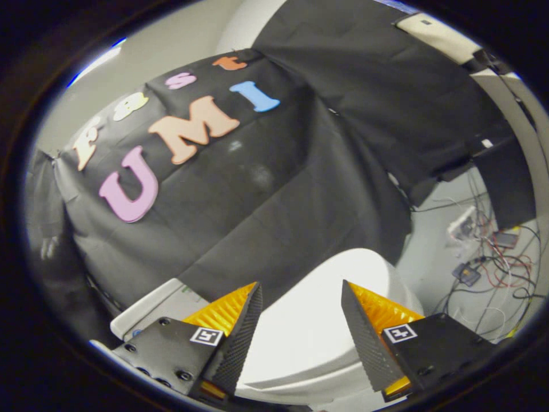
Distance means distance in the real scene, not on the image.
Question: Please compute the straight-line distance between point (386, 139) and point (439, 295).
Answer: About 85.7 cm, straight-line.

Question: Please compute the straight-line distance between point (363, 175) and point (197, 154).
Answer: About 76.0 cm, straight-line.

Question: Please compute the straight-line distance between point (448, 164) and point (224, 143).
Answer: About 105.4 cm, straight-line.

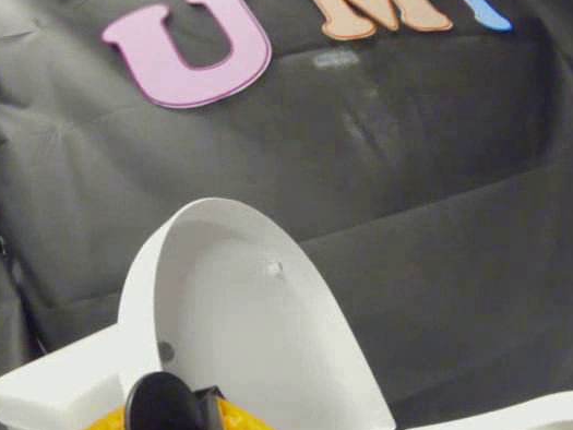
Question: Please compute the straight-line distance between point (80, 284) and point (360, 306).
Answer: About 52.4 cm, straight-line.

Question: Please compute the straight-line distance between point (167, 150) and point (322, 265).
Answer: About 35.7 cm, straight-line.

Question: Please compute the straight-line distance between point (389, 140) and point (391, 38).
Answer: About 25.8 cm, straight-line.

